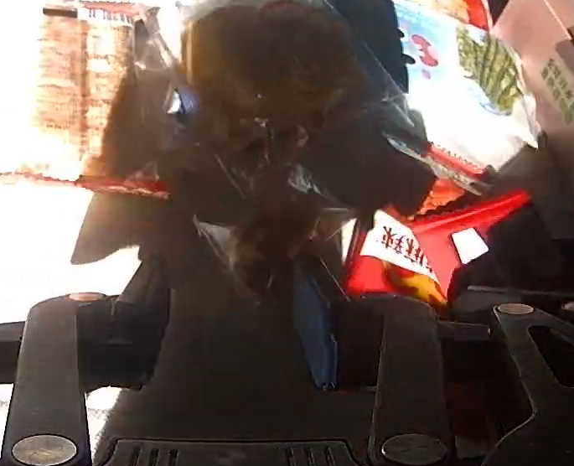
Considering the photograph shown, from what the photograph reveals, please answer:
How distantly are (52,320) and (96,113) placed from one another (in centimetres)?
12.2

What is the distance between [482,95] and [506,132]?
2.3 cm

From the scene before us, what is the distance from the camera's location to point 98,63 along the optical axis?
207mm

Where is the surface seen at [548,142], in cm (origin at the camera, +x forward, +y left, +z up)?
(32.2, -14.5, 4.5)

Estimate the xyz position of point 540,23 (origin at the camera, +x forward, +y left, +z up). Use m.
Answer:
(0.346, -0.158, 0.121)

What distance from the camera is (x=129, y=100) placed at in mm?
203

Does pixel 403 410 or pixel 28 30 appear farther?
pixel 28 30

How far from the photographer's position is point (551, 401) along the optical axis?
0.07 meters

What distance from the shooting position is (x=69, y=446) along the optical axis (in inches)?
2.62

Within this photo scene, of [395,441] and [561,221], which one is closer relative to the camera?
[395,441]

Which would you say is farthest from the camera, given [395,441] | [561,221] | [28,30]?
[561,221]

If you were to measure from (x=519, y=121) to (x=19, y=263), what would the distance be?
0.25 meters

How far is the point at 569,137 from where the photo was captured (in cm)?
30.5

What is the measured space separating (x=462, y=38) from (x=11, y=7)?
24.3 cm

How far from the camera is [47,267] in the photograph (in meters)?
0.18

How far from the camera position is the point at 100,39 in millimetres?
212

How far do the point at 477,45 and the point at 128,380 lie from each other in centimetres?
30.3

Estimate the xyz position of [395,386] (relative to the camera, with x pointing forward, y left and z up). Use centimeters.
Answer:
(8.2, -1.5, -2.1)

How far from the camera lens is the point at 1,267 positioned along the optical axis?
170 millimetres

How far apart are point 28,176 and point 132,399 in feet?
0.27

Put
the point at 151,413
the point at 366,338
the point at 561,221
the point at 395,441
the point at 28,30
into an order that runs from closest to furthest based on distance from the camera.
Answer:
the point at 395,441 → the point at 366,338 → the point at 151,413 → the point at 28,30 → the point at 561,221

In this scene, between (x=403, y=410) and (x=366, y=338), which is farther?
(x=366, y=338)

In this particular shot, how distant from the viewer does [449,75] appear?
309 mm
